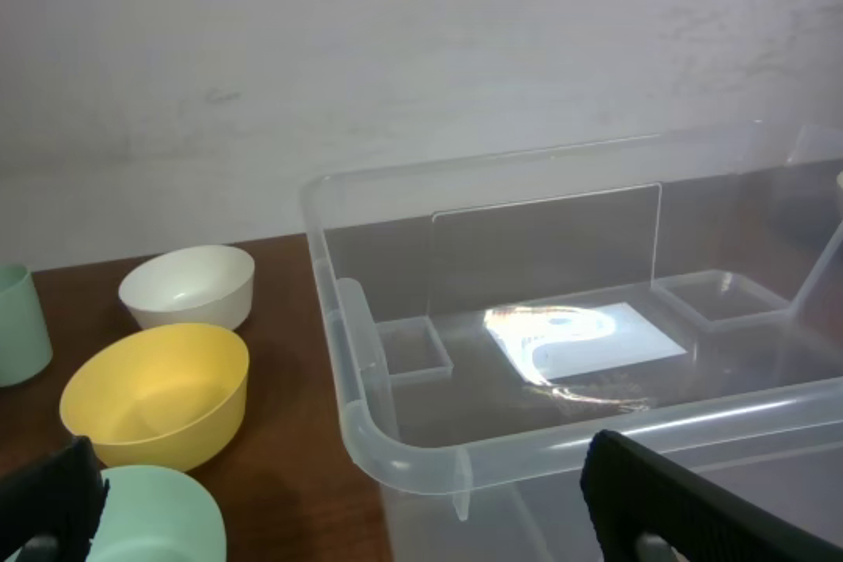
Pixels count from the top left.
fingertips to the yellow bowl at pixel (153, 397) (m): 0.32
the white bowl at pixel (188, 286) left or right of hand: left
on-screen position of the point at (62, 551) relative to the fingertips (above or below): below
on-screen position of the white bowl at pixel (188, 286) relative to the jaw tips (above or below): above
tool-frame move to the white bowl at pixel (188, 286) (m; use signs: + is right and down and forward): -0.16, 0.15, 0.37
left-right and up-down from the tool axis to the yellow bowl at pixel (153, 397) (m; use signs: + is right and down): -0.14, 0.17
